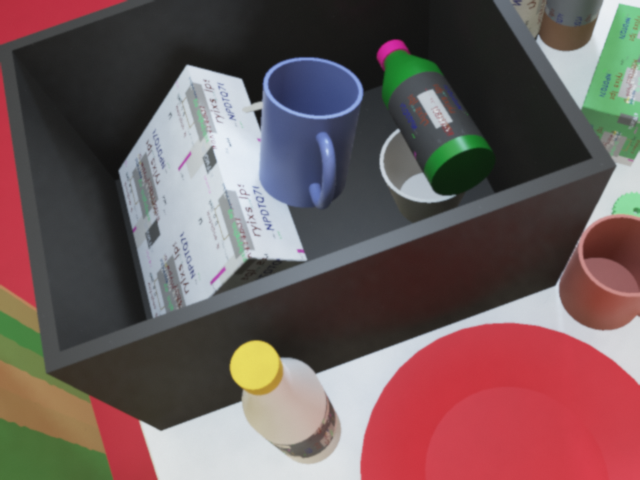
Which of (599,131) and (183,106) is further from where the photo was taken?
(599,131)

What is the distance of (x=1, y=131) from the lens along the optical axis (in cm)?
162.5

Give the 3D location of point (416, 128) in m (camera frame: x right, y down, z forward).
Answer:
(0.084, -0.097, 0.584)

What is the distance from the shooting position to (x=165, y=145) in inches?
25.14

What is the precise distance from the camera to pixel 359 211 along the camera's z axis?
2.311ft

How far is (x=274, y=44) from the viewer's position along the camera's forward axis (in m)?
0.66

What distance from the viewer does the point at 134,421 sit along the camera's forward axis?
127.8 cm

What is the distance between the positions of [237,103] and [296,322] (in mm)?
234

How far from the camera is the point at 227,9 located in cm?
60.3

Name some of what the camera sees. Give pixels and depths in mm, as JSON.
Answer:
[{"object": "mug", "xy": [307, 135], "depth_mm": 510}]

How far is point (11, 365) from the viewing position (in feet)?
3.44

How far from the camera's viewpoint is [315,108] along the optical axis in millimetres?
582

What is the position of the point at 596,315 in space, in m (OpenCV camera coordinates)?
(0.244, 0.067, 0.594)

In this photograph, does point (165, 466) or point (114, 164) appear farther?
point (114, 164)

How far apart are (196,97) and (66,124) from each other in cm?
14.4

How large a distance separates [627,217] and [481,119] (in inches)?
6.44

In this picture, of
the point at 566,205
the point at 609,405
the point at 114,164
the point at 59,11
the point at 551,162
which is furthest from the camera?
the point at 59,11

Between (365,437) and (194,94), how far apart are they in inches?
13.36
